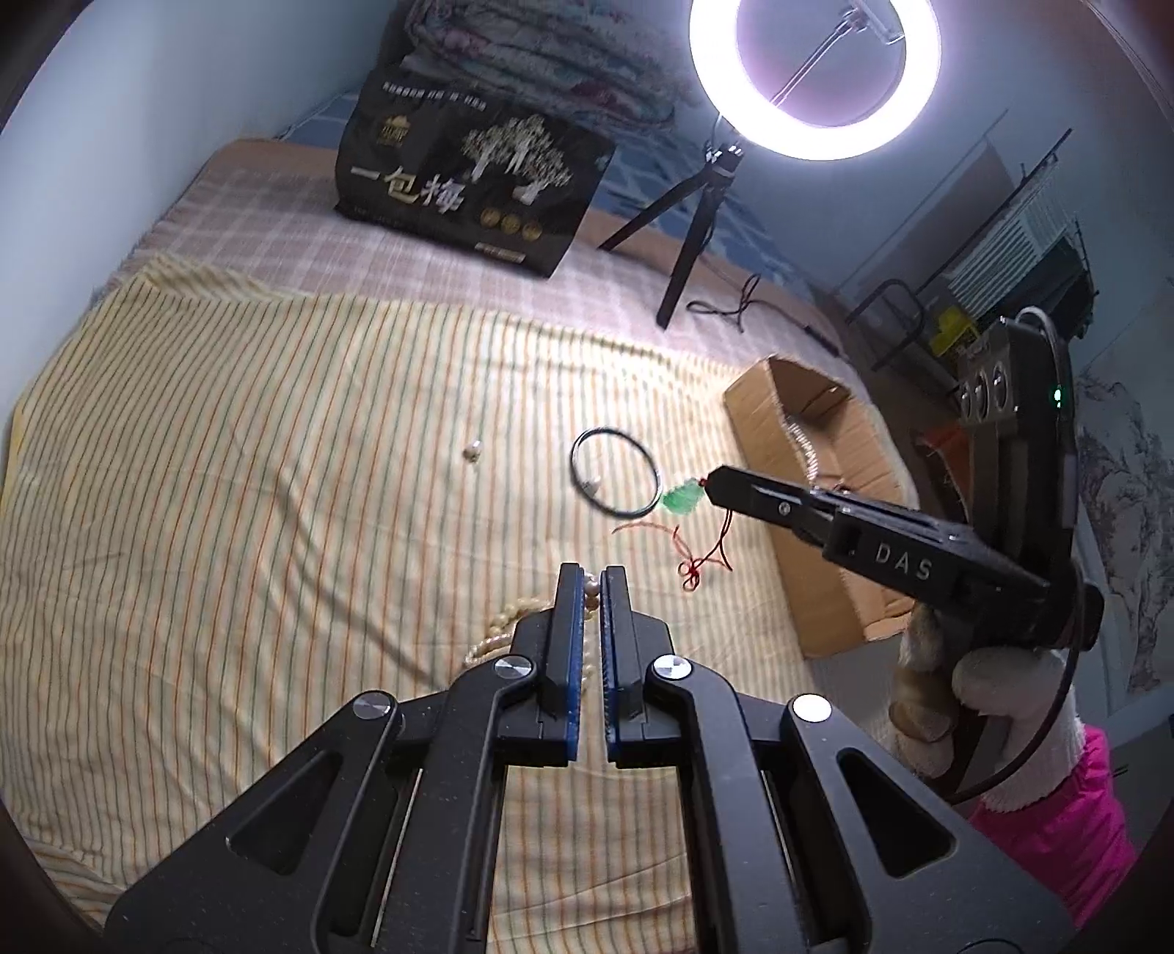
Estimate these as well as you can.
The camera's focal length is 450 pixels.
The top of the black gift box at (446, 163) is 13.0 centimeters above the bed.
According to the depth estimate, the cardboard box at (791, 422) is 45.4 centimeters from the camera.
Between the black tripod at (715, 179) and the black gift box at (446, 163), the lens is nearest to the black gift box.
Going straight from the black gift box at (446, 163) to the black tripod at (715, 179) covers 25.3 centimeters.
